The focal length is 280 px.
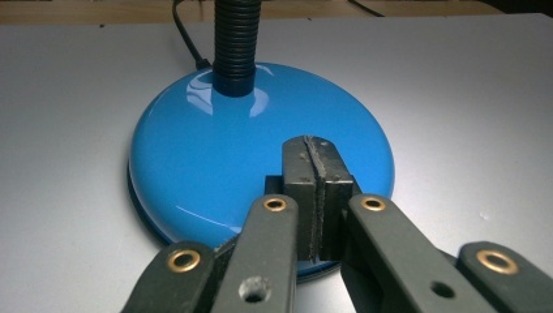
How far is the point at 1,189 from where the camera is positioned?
13.3cm

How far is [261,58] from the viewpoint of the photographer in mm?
243

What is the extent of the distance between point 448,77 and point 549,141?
9.3 cm

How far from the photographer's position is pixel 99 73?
0.663 feet

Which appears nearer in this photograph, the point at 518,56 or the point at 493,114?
the point at 493,114

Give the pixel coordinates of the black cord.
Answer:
(185,35)

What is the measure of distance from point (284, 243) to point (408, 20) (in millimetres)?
380

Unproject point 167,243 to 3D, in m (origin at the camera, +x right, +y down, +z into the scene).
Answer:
(-0.049, 0.038, 0.125)

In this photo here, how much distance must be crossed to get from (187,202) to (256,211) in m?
0.056

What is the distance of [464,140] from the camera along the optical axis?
20.4cm

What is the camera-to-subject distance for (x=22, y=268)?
112mm

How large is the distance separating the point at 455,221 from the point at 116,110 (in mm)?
212

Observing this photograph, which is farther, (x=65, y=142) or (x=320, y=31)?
(x=320, y=31)

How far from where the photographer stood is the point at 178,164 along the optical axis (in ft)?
0.413

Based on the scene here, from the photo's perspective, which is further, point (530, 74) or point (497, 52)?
point (497, 52)

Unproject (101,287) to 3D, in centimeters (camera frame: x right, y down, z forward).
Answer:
(-6.9, 5.2, 11.1)

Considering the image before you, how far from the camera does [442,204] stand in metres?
0.161

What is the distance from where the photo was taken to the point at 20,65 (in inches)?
7.76
